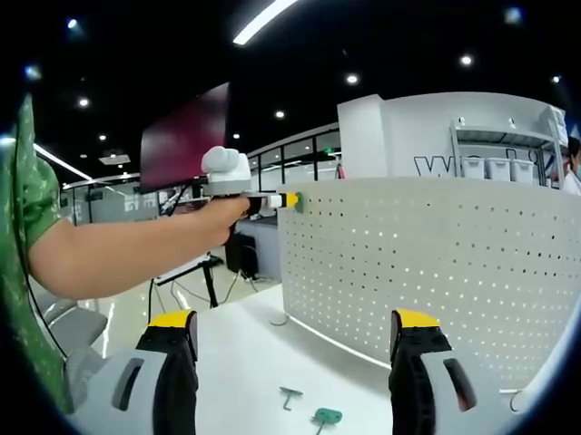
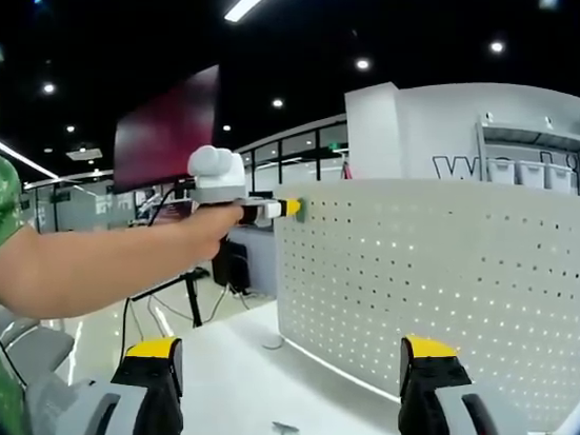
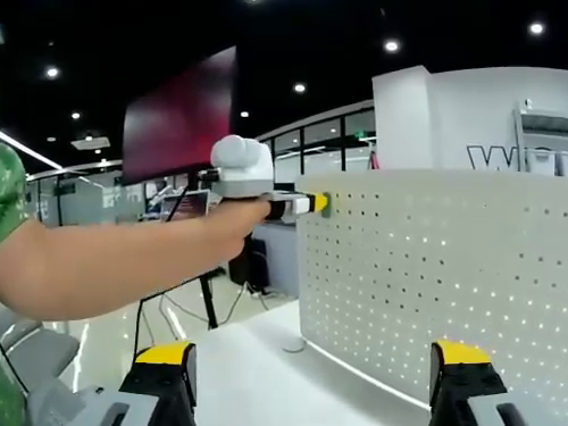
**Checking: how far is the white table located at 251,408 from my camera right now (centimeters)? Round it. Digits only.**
30

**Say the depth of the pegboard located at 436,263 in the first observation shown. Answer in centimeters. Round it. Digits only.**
22

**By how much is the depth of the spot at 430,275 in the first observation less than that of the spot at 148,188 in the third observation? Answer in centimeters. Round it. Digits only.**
464

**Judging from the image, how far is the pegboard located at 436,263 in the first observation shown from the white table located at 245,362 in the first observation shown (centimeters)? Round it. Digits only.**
41

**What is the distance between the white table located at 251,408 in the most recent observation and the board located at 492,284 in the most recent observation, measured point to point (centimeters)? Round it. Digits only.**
40

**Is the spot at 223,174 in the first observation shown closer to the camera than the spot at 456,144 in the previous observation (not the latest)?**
Yes.

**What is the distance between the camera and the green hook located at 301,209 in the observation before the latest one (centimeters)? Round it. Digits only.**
41

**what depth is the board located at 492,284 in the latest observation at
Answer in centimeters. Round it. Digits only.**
19

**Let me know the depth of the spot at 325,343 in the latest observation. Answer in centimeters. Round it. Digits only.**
44

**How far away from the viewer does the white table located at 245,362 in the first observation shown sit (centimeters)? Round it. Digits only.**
33

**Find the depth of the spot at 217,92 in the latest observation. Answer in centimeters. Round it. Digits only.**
58

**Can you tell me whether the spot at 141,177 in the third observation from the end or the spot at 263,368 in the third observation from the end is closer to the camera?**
spot at 263,368 in the third observation from the end

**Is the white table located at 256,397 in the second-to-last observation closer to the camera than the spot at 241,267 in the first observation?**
Yes.

